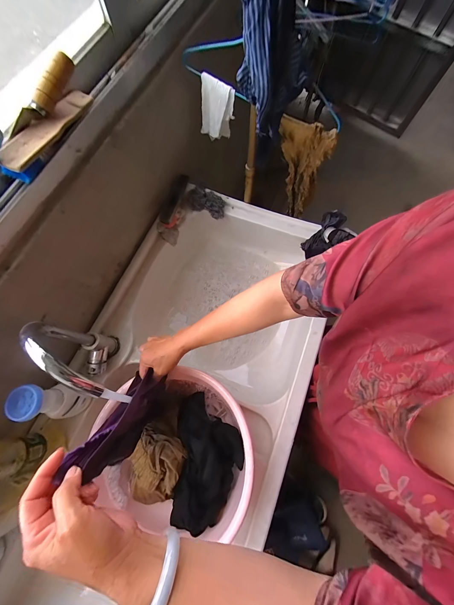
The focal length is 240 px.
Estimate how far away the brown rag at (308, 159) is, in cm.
74.5
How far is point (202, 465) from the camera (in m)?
0.503
